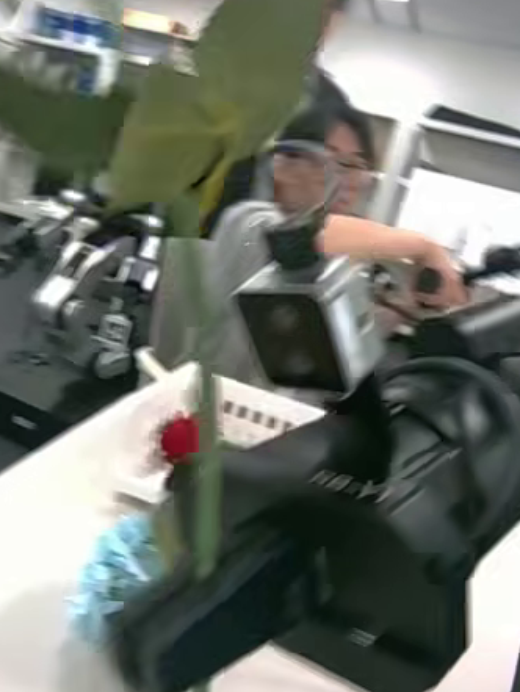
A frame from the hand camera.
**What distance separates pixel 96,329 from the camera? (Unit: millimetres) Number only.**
2420

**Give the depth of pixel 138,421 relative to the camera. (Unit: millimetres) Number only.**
816

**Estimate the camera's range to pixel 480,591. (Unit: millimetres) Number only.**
783

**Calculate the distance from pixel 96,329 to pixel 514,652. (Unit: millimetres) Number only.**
2014

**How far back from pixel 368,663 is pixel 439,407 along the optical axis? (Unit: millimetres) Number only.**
54

